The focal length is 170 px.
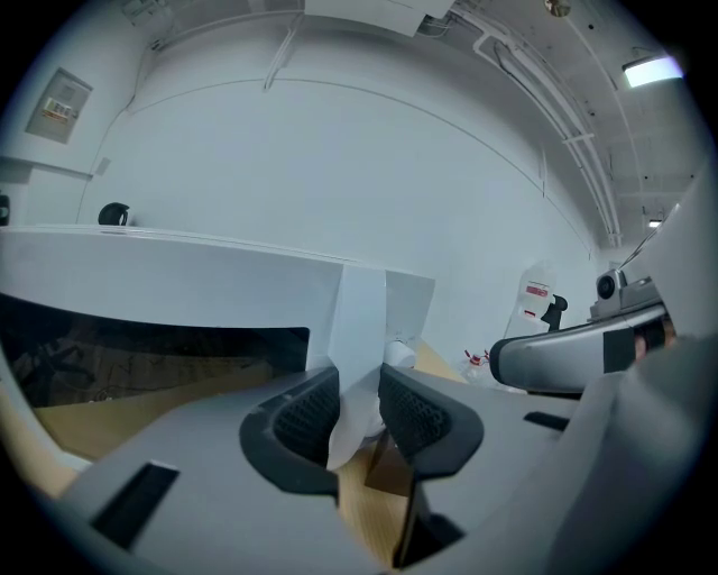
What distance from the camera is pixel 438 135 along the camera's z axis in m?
0.93

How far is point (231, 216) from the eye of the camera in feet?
2.74

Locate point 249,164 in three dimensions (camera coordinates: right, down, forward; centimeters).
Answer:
(-64.4, -71.8, 79.6)

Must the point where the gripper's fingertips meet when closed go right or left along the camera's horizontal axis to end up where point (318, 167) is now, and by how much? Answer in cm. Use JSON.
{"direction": "left", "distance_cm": 23.3}

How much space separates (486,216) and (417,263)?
0.72 meters

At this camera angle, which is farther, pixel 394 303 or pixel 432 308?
pixel 432 308

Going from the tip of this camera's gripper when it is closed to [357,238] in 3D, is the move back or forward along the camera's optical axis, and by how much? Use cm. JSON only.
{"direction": "forward", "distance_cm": 85.4}

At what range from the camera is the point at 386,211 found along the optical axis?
96.2 centimetres

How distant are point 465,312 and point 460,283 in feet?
0.78

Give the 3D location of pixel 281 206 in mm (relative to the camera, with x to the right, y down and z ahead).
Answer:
(-431, -443, 873)

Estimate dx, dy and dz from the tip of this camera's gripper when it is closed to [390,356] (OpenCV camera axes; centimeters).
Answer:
(2.3, 1.2, 3.3)

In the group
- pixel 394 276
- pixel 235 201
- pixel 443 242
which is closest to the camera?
pixel 394 276

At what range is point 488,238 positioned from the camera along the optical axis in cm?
109.8

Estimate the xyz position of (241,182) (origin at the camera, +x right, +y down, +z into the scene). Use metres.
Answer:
(-0.684, -0.604, 0.809)

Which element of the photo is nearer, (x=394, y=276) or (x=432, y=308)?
(x=394, y=276)

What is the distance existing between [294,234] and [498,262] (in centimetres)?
153.0

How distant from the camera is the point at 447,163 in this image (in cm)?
96.6

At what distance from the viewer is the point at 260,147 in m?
0.79

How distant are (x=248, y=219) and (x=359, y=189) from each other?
0.67m

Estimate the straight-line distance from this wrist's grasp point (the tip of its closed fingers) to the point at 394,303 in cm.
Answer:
5.1

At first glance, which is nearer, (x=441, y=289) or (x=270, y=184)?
(x=270, y=184)

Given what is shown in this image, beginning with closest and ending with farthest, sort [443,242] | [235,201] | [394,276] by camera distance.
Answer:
[394,276] → [235,201] → [443,242]

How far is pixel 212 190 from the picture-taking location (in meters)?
0.78

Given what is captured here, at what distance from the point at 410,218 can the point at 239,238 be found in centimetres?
103.4

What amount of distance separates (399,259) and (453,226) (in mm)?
470

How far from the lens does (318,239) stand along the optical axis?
93.4 centimetres

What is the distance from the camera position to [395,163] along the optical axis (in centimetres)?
92.2
